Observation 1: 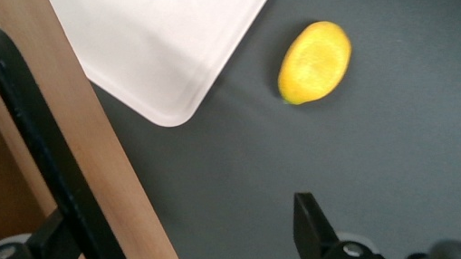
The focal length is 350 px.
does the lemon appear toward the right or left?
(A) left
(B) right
(B)
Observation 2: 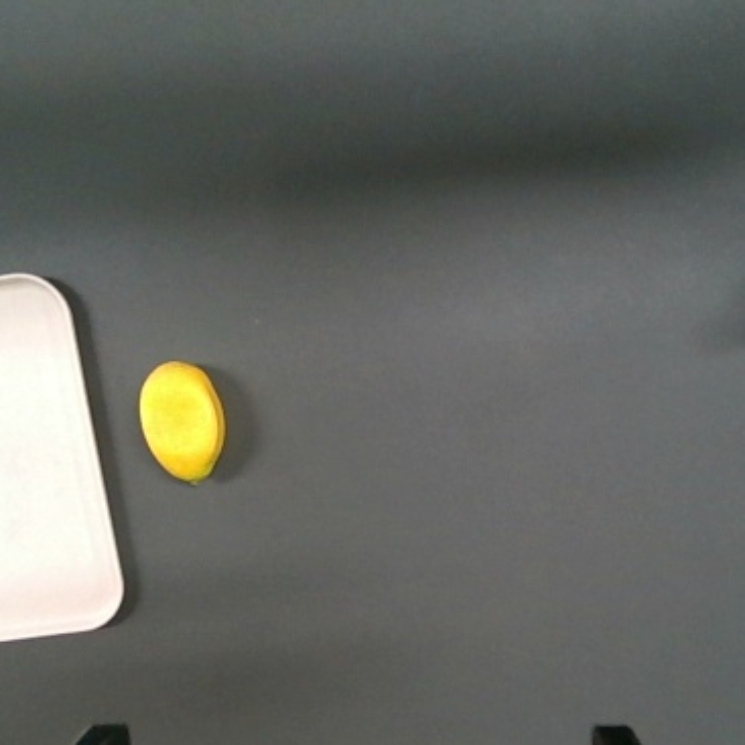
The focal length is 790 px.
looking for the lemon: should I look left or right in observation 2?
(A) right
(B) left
(B)
